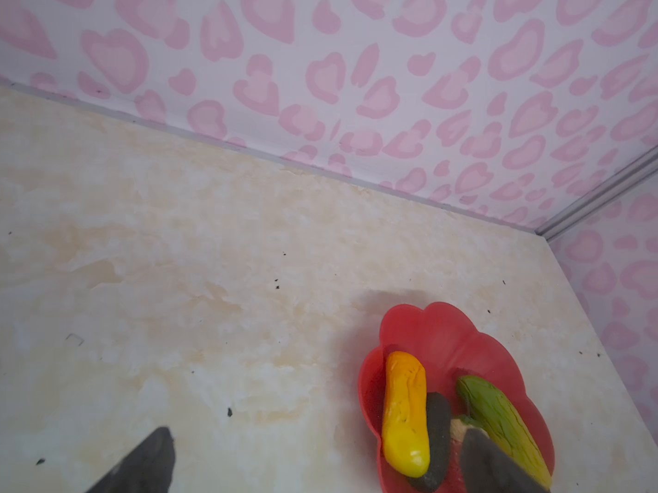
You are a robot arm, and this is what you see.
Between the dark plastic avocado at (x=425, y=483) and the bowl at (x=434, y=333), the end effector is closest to the dark plastic avocado.
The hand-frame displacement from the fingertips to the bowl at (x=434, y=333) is 162 mm to the right, 167 mm down and 266 mm forward.
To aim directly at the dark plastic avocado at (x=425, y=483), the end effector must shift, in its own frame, down.
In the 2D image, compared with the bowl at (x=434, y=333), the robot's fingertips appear lower.
